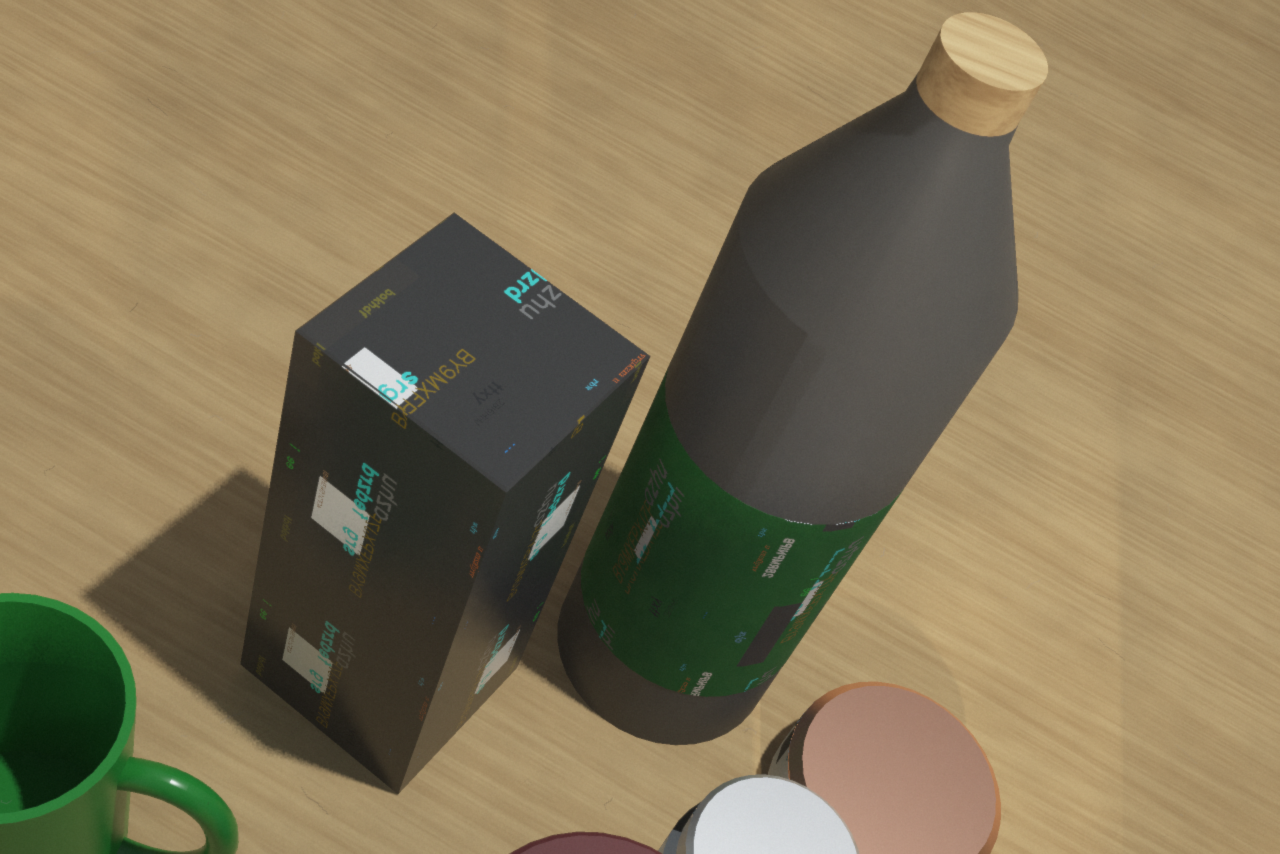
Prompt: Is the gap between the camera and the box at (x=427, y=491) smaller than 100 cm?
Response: Yes

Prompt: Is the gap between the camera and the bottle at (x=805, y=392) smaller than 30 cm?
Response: No

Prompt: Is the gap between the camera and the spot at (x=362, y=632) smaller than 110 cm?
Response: Yes

